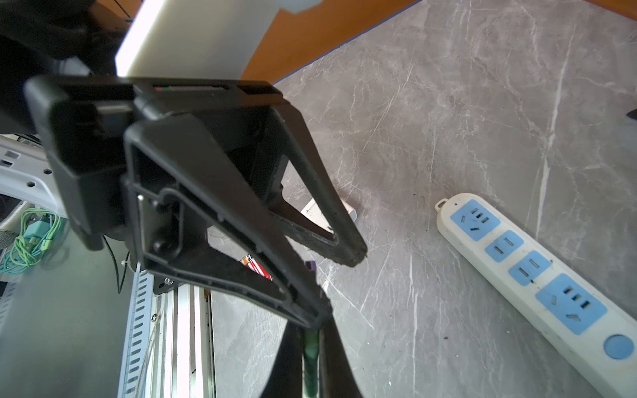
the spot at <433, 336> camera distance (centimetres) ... 22.9
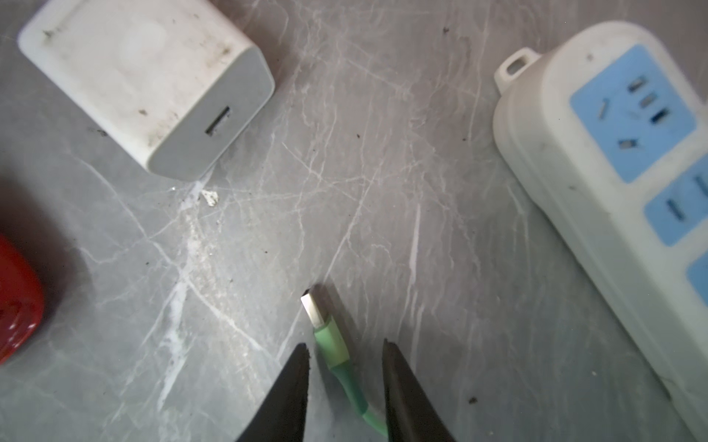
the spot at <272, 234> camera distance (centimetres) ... 10.8
